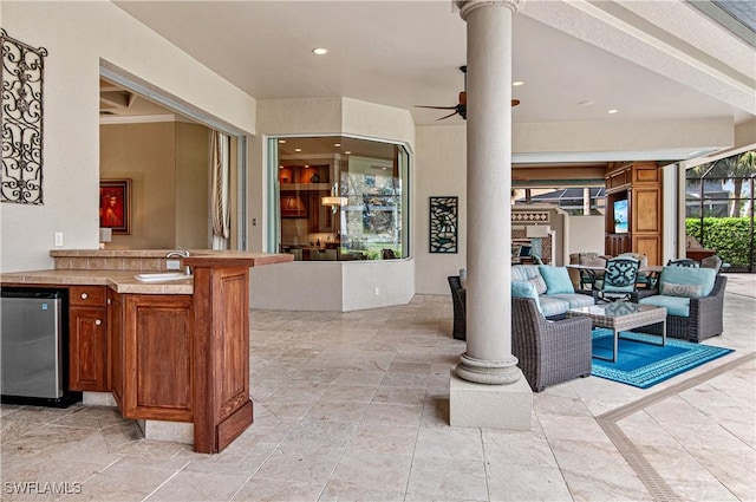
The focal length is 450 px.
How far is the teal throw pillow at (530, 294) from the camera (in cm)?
377.1
